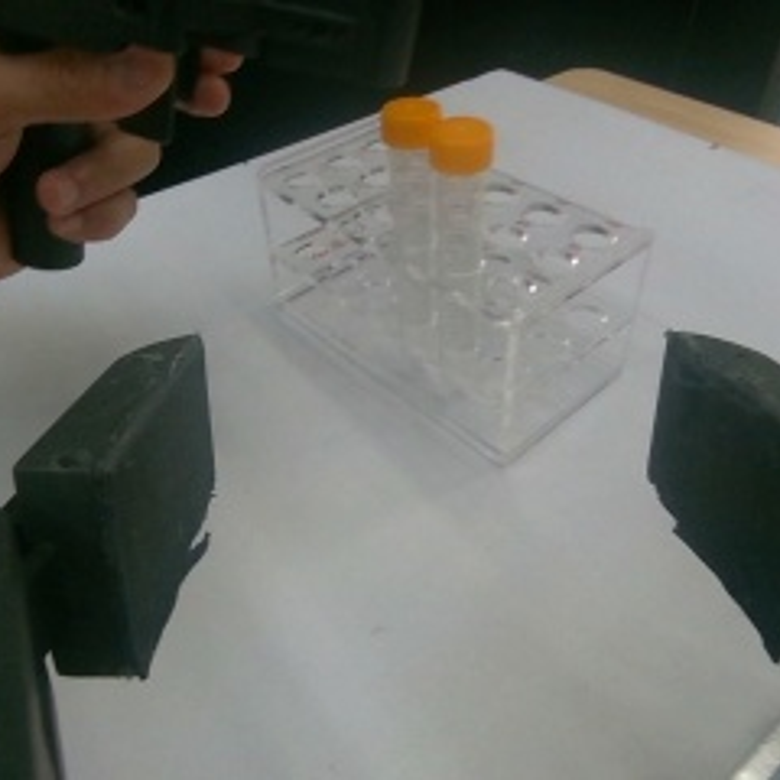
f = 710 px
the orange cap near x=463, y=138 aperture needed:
19 millimetres.
